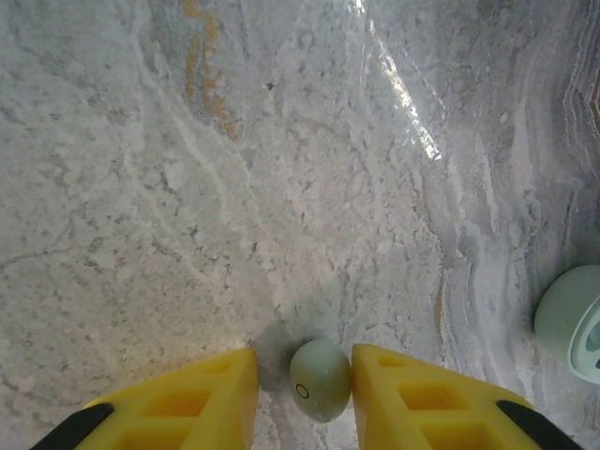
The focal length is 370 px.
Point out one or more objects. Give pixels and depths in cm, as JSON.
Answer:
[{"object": "mint charging case", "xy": [574, 323], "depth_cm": 11.8}, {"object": "tiny pale green bud", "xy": [320, 378], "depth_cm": 8.7}]

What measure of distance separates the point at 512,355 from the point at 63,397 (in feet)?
0.48

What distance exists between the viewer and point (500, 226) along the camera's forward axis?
0.367 feet

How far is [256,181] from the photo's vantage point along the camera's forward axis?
78 mm

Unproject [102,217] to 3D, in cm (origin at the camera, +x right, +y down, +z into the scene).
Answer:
(-3.7, -0.1, 6.9)

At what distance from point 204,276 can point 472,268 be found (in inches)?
3.22

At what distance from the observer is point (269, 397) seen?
0.326 ft

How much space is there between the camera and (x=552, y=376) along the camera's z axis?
157 millimetres

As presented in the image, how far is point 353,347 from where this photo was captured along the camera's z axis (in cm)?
9.0

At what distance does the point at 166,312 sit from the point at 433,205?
7.2 centimetres

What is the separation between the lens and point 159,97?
0.07 m

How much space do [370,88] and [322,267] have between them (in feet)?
0.14

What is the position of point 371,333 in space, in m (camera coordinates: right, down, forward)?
(0.020, 0.031, 0.106)

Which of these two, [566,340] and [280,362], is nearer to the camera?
[280,362]

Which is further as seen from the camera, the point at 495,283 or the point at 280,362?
the point at 495,283

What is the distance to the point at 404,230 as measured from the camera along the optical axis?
0.10 metres

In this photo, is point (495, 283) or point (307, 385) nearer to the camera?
point (307, 385)

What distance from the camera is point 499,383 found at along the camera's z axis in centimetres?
14.3
